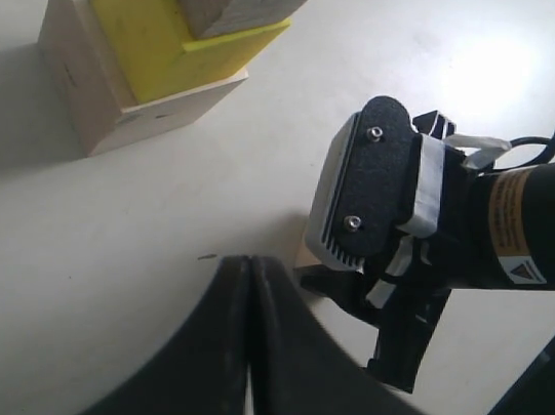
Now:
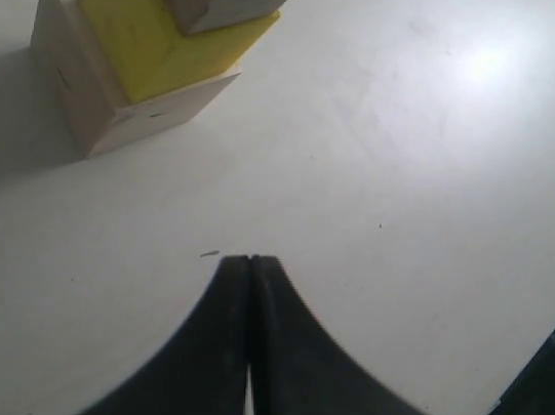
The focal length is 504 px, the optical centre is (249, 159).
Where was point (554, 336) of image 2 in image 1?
[544, 354]
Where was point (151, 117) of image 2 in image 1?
[156, 118]
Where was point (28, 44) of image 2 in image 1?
[36, 40]
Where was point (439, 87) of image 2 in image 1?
[440, 100]
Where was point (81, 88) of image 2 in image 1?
[88, 87]
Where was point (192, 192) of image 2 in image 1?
[192, 194]
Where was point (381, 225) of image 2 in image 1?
hidden
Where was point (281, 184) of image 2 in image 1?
[281, 190]
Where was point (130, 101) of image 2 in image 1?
[137, 102]
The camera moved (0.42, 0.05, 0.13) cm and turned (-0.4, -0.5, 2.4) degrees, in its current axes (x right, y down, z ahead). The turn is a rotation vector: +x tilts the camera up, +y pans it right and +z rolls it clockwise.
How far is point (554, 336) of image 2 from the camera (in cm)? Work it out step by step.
In image 1: (544, 354)
Lens distortion: small
Without the rotation = (544, 354) rotated by (0.4, 0.5, -2.4) degrees = (557, 338)
Shift in x = 557 - 554 = 3 px, too small to triangulate
Depth: about 47.0 cm
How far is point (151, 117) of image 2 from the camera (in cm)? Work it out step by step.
In image 1: (156, 118)
Lens distortion: small
Without the rotation = (156, 118) rotated by (0.4, 0.5, -2.4) degrees = (159, 118)
Shift in x = 159 - 151 = 8 px, too small to triangulate
Depth: about 28.5 cm
